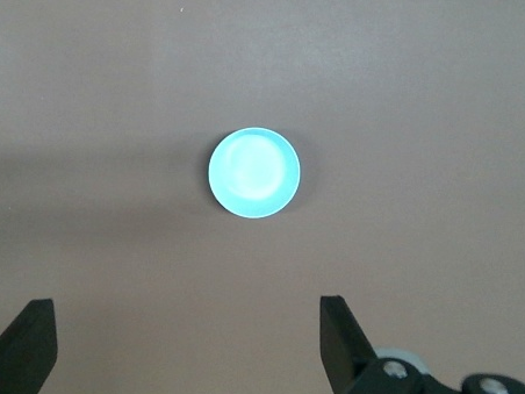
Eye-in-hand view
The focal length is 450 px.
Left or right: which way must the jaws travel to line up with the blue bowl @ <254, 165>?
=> right
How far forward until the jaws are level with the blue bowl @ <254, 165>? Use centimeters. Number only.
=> 44.4
